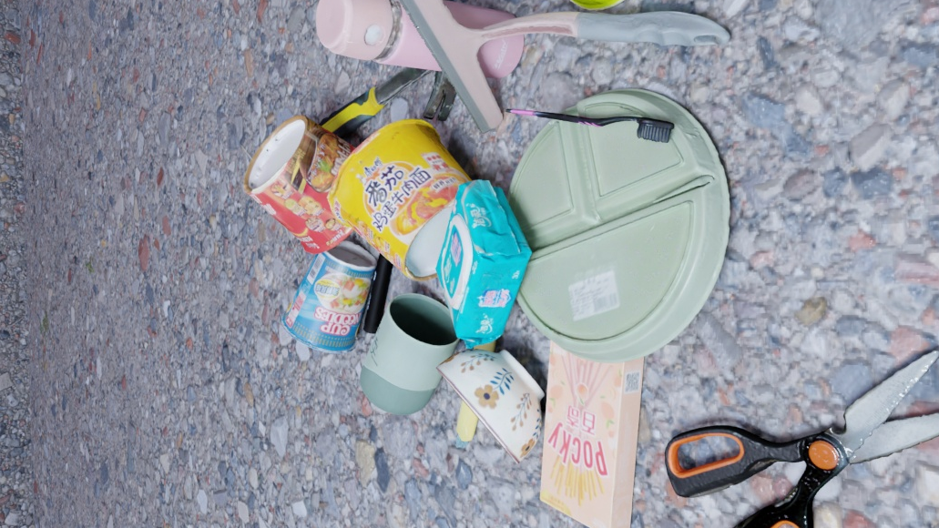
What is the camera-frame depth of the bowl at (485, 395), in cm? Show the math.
Edge pixels: (452, 355), (534, 445)
Physical size parallel to the image plane ≈ 11.2 cm
Size in the image = √((534 - 452)² + (445 - 355)²) = 122 px
Focal length ≈ 840 px
Distance from the camera = focal length × physical size / size in the image = 840 × 11.2 / 122 = 77.1 cm
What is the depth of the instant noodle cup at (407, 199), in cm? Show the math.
Edge pixels: (341, 164), (441, 247)
Physical size parallel to the image plane ≈ 12.9 cm
Size in the image = √((441 - 341)² + (247 - 164)²) = 130 px
Distance from the camera = focal length × physical size / size in the image = 840 × 12.9 / 130 = 83.4 cm
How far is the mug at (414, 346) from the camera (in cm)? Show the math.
Edge pixels: (433, 298), (384, 411)
Physical size parallel to the image plane ≈ 13.2 cm
Size in the image = √((433 - 384)² + (411 - 298)²) = 123 px
Distance from the camera = focal length × physical size / size in the image = 840 × 13.2 / 123 = 90.1 cm
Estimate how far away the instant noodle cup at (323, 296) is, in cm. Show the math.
Edge pixels: (359, 245), (311, 348)
Physical size parallel to the image plane ≈ 13.5 cm
Size in the image = √((359 - 311)² + (348 - 245)²) = 114 px
Distance from the camera = focal length × physical size / size in the image = 840 × 13.5 / 114 = 99.5 cm
